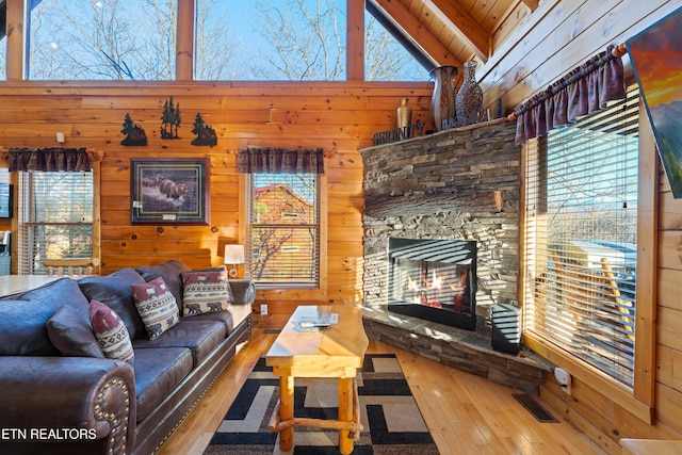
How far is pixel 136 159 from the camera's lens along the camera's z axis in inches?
151

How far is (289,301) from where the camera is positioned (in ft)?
12.7

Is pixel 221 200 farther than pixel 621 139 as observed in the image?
Yes

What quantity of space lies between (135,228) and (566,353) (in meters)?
4.62

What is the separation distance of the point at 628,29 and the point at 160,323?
3.51 meters

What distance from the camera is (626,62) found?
5.40 ft

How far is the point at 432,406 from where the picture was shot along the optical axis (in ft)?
7.19

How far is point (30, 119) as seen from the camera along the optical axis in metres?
3.85

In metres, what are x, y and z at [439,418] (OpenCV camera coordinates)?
(0.67, 1.29, 2.06)

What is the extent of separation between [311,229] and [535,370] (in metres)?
2.68

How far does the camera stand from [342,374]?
5.51 ft

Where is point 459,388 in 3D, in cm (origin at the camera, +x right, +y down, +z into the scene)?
(95, 129, 245)

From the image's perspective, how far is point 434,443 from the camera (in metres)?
1.81

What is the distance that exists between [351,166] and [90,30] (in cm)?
388

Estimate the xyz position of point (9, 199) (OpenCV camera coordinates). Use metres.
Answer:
(-4.16, -0.35, 3.81)

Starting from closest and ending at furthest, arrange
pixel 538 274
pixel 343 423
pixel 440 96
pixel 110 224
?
1. pixel 343 423
2. pixel 538 274
3. pixel 440 96
4. pixel 110 224

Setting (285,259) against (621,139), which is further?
(285,259)

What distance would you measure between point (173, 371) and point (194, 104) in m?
3.28

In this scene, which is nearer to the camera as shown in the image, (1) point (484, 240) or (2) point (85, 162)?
(1) point (484, 240)

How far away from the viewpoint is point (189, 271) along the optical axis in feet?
10.2

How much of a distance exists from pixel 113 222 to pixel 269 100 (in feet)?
8.25

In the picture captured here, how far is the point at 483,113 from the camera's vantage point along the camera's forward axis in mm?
2844

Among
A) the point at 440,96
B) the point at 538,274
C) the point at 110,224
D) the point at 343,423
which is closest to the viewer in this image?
the point at 343,423
